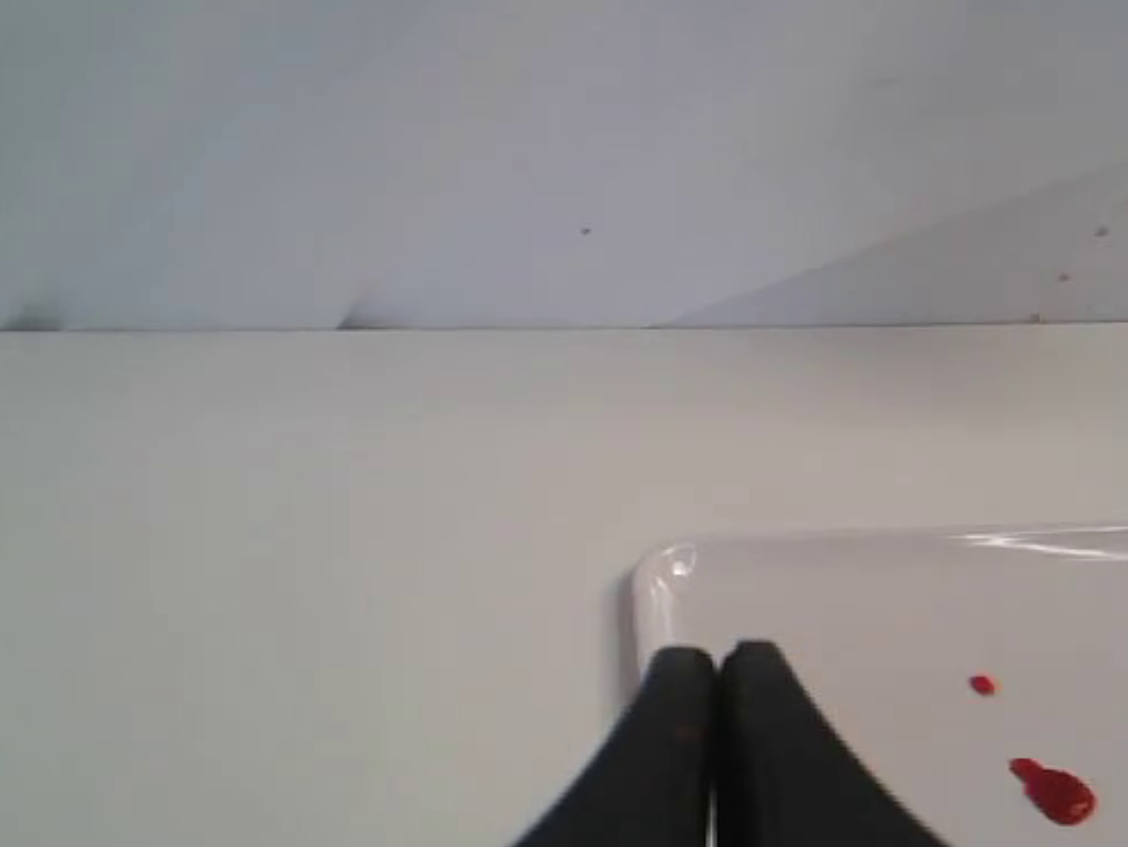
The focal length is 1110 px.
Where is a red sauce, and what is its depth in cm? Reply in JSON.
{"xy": [1058, 793], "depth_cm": 36.0}
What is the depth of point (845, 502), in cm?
51.3
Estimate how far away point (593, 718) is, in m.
0.391
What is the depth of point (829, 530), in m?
0.487
